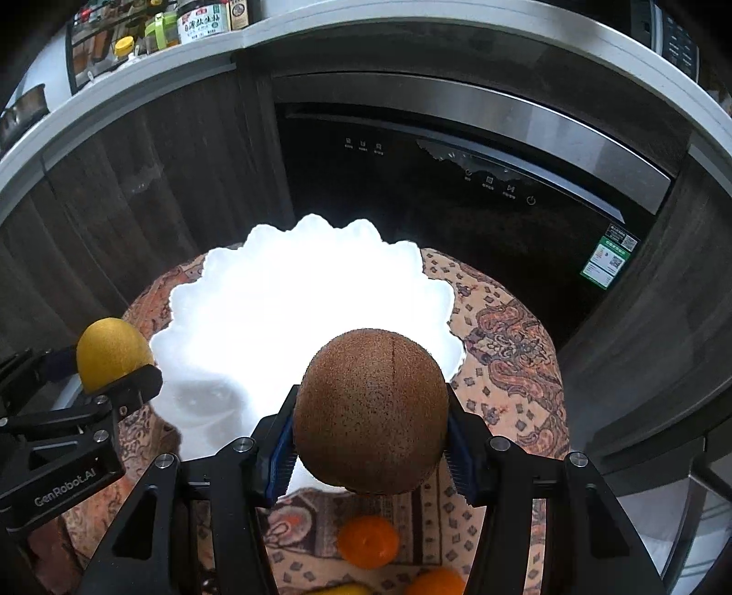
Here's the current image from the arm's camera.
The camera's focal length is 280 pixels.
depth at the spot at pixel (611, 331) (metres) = 0.296
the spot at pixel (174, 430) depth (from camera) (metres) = 0.228
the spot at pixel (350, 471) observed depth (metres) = 0.077
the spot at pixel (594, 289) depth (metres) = 0.283
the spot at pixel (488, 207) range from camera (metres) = 0.319
